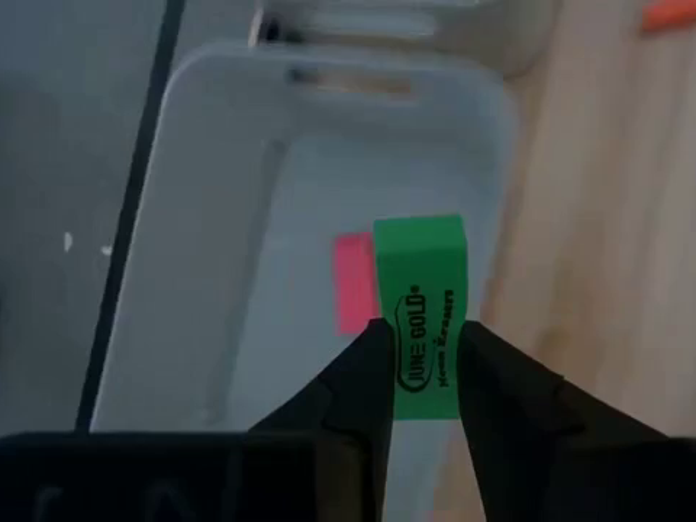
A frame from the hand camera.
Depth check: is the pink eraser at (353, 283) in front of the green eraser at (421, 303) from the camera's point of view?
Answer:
no
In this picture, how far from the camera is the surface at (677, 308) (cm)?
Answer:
18
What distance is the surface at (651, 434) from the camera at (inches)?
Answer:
2
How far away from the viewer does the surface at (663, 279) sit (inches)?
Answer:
7
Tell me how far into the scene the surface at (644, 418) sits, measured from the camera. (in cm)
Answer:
18
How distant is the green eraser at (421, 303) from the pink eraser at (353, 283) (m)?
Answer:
0.13
